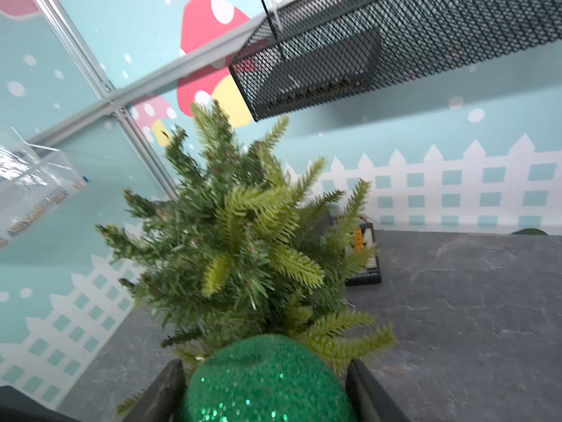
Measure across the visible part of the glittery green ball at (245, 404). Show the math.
Real size ~ 4.9 cm
Opposite edges: (181, 404), (351, 404)
Size in pixels = 351 - 181 = 170 px
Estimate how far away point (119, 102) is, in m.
0.714
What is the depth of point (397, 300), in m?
0.467
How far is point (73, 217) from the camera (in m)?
0.674
